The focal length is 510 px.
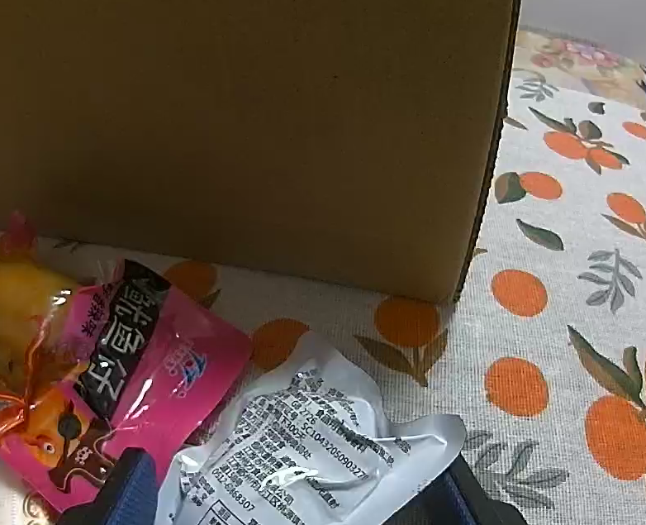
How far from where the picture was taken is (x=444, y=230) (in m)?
0.136

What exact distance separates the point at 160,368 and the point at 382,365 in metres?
0.062

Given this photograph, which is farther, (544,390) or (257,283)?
(257,283)

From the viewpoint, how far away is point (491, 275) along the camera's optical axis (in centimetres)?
16.8

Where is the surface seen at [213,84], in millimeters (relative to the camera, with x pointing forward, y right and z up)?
(120, -26, 45)

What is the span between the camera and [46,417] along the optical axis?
108 mm

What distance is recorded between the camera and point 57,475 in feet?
0.327

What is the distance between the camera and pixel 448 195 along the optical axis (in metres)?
0.127

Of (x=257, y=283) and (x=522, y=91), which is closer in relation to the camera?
(x=257, y=283)

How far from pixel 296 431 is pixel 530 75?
109.3cm

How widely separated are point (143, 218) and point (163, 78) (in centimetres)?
5.8

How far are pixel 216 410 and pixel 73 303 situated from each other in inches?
1.87

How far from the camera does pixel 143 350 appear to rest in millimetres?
133

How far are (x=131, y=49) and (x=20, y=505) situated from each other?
0.117 m

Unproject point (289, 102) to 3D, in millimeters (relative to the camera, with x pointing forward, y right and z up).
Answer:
(119, -8, 39)

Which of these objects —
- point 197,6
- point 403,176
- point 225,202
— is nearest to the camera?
point 197,6

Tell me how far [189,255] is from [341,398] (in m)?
0.085

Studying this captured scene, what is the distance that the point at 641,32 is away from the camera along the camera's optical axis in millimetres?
1626

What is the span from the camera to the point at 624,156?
0.231 m

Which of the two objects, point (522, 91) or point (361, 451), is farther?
point (522, 91)

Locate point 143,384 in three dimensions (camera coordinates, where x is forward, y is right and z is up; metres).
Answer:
(0.127, -0.048, -0.032)

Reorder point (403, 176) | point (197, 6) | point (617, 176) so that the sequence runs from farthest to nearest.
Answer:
point (617, 176) → point (403, 176) → point (197, 6)

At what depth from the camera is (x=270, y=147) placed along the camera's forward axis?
130 mm
